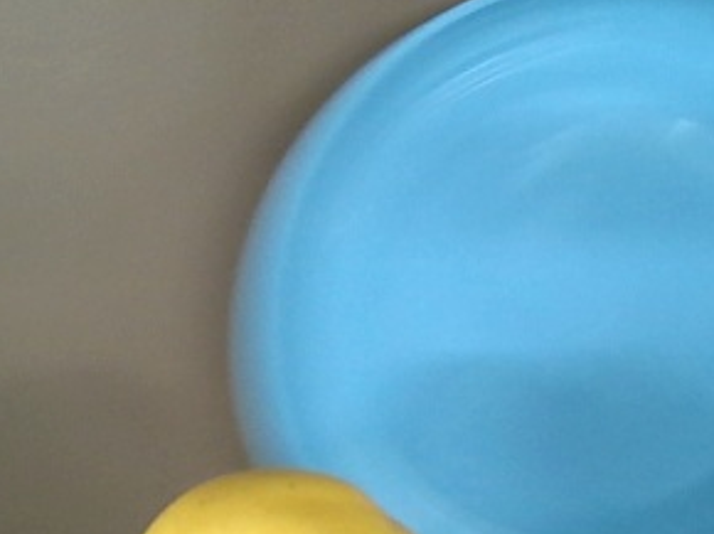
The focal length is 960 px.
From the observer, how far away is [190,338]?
11.07 inches

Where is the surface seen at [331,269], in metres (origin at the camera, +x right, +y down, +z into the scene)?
(-0.007, 0.001, 0.262)

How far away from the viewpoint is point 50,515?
294mm

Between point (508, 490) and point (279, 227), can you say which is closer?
point (279, 227)

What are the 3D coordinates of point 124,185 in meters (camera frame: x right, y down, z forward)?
(-0.066, -0.023, 0.273)

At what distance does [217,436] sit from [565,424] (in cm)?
10.4

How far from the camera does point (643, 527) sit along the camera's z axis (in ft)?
0.918

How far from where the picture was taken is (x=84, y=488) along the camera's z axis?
0.292m

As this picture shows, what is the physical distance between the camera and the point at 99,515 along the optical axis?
29.4 centimetres

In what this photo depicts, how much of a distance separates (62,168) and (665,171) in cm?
16.7

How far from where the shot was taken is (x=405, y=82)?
0.248 meters

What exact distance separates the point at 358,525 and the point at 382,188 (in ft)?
0.409

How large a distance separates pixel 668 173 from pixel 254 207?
114mm

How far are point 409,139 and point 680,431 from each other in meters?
0.116

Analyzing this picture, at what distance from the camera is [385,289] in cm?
26.6

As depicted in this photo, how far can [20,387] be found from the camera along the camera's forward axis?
286 mm

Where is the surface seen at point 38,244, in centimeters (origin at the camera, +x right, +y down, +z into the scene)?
(-9.2, -0.6, 27.7)

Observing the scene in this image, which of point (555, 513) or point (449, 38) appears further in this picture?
point (555, 513)

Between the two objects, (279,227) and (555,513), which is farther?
(555,513)

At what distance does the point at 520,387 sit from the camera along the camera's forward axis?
273 mm

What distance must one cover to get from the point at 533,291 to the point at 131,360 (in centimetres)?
11.9
